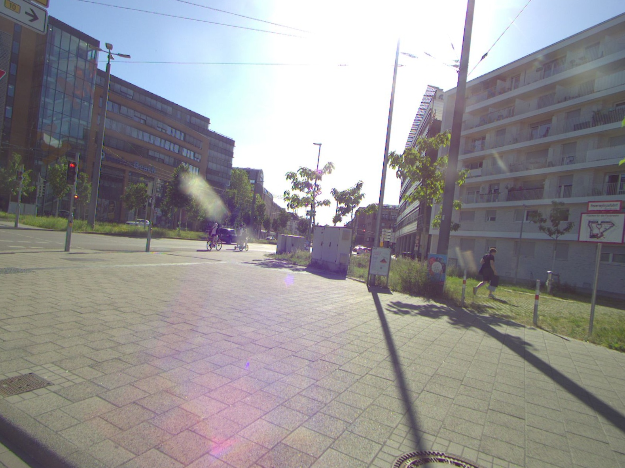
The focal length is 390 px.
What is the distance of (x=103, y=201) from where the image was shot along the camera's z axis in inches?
2807

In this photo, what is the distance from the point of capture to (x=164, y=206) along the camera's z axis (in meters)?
74.9

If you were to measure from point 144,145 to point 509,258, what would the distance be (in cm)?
6900

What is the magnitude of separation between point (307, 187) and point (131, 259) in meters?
11.7

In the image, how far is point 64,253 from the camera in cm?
1321

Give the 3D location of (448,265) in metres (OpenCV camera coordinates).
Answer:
(4.09, 0.92, 12.00)

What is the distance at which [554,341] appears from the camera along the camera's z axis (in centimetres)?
722

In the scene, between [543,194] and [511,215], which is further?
[511,215]

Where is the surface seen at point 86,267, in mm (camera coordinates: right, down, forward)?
(-5894, 843, 9856)

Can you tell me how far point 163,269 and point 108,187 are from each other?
230 feet

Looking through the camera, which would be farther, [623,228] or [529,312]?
[529,312]

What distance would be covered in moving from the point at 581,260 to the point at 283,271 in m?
30.2

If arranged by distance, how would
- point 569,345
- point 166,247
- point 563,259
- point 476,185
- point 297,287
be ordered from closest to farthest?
point 569,345, point 297,287, point 166,247, point 563,259, point 476,185

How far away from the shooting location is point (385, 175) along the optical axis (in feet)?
43.0

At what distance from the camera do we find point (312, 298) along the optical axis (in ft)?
29.3

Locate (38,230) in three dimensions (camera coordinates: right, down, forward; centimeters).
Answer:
(-1649, -24, 2266)

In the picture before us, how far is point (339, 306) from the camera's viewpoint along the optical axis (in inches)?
321

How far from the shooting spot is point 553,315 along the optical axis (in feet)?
35.8

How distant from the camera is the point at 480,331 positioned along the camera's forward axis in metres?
7.25

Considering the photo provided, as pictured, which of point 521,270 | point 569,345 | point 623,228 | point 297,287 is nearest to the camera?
point 569,345

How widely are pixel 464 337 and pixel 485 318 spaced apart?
275 cm

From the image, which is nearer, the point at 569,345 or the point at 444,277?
the point at 569,345

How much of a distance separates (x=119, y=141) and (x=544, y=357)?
3166 inches
